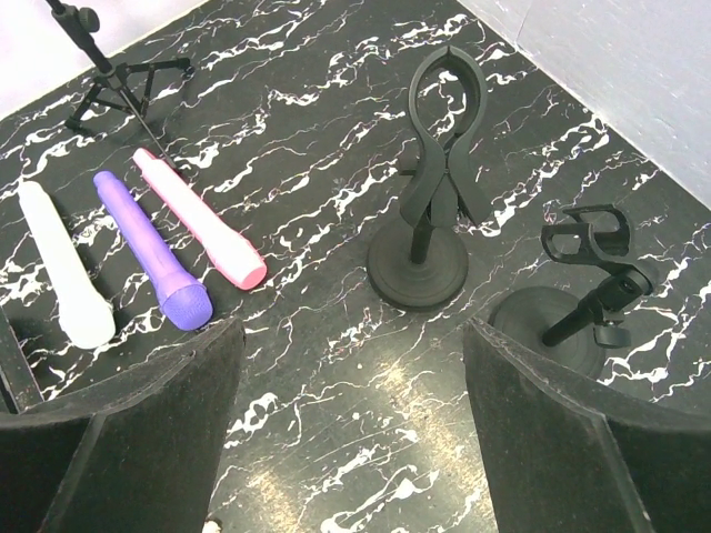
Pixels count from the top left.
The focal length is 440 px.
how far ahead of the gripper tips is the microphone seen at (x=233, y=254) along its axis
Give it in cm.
Approximately 22.6 centimeters

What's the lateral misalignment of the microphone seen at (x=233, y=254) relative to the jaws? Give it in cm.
12.7 centimeters left

